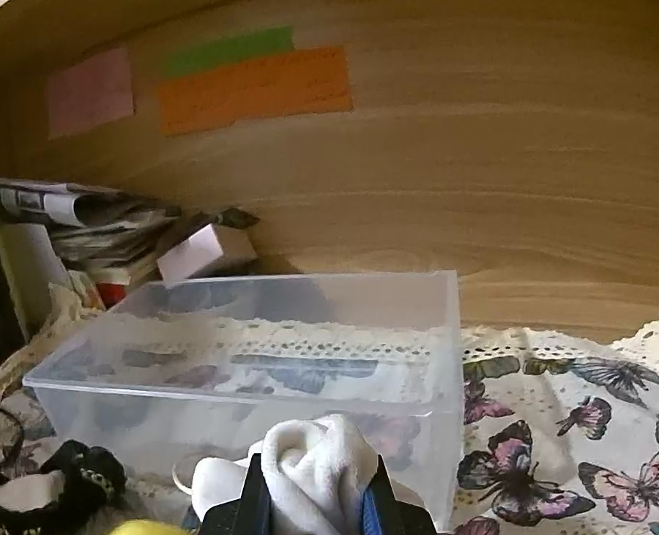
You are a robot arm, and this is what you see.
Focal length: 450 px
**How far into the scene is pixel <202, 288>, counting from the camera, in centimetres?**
36.3

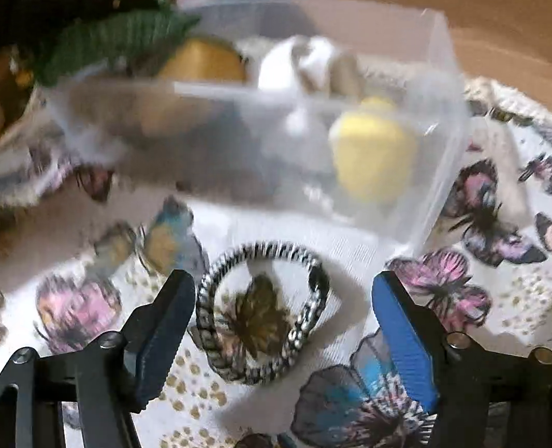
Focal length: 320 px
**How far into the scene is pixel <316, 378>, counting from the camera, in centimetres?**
11.3

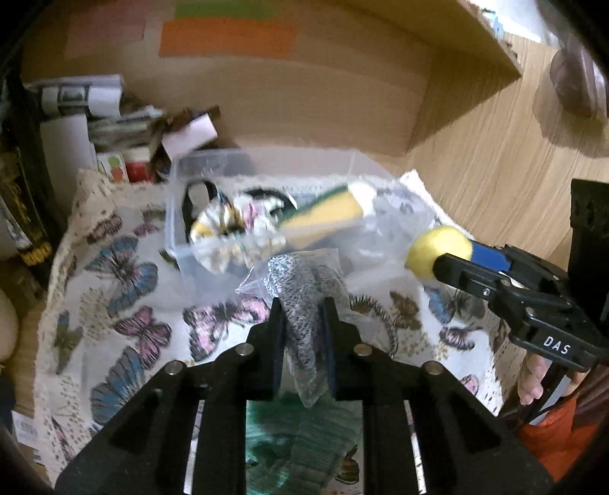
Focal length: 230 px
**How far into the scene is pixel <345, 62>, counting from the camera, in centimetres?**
31.3

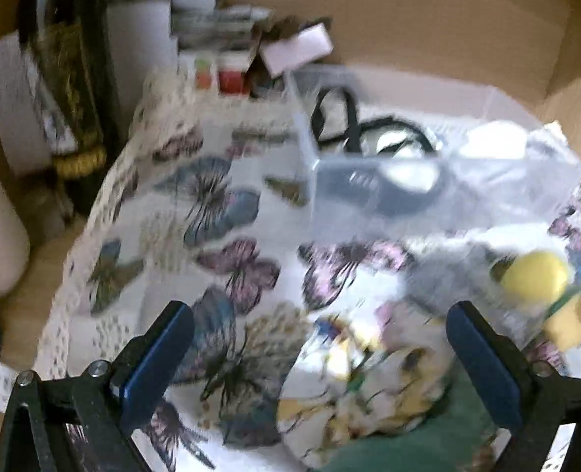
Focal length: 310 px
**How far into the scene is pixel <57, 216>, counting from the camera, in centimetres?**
22.0

